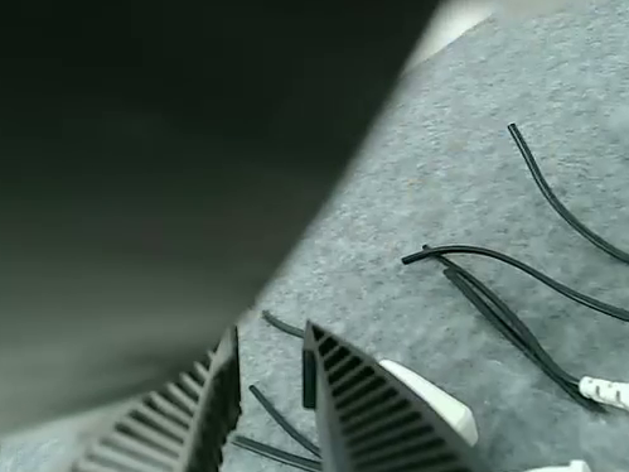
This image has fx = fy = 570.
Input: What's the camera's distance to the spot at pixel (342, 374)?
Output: 4.3 inches
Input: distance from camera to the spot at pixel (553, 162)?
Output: 14.2 inches
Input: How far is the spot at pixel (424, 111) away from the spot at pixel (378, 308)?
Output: 9.2 inches
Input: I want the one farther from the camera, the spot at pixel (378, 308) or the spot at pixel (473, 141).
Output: the spot at pixel (473, 141)
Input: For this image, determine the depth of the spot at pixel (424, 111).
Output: 19.3 inches
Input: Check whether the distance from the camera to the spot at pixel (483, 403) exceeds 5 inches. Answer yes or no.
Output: yes
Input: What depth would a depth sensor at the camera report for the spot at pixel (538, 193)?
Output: 13.5 inches
